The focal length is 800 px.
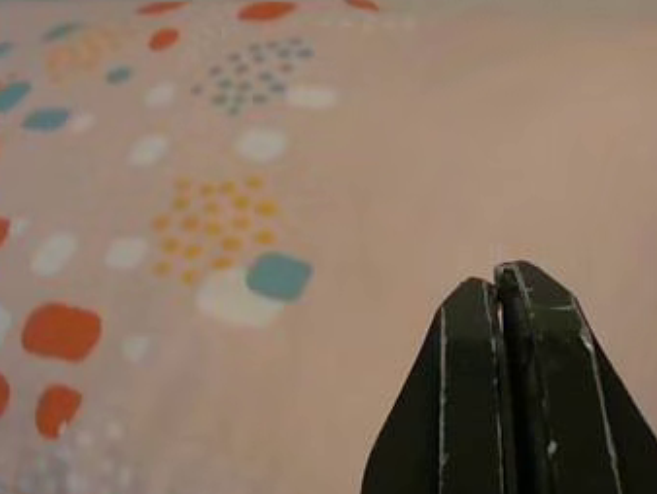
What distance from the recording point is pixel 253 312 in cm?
32.5

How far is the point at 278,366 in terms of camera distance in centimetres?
31.3

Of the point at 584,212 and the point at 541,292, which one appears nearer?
the point at 541,292

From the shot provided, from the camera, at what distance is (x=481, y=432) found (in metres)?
0.07

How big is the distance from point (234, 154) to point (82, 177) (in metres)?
0.07

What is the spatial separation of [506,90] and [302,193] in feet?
0.36

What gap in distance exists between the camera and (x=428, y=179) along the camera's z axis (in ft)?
1.13

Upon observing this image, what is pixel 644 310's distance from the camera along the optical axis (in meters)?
0.31

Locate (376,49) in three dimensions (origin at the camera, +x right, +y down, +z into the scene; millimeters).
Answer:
(24, -101, 406)

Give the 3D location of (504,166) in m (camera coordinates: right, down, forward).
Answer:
(0.077, -0.035, 0.344)

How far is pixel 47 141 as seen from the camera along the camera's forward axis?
41.6cm

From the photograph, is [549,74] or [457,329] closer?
[457,329]

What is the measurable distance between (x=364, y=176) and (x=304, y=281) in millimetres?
56

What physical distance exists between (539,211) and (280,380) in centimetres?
12.7

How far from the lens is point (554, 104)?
0.36 m

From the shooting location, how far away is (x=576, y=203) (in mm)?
333

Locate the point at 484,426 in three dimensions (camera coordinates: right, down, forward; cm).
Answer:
(1.5, 1.7, 7.4)

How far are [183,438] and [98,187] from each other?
131 millimetres

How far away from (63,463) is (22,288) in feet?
0.26

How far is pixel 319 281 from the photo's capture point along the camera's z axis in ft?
1.07

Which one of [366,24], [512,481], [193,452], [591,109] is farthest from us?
[366,24]

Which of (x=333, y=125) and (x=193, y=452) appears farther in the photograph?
(x=333, y=125)

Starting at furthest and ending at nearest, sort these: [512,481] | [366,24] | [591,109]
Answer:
[366,24]
[591,109]
[512,481]
